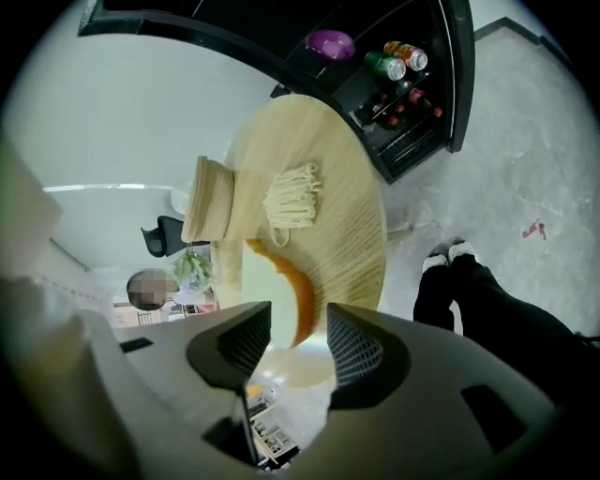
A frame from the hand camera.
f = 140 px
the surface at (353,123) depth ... 27.4 cm
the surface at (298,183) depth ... 12.9 cm
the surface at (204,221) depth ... 29.3 cm
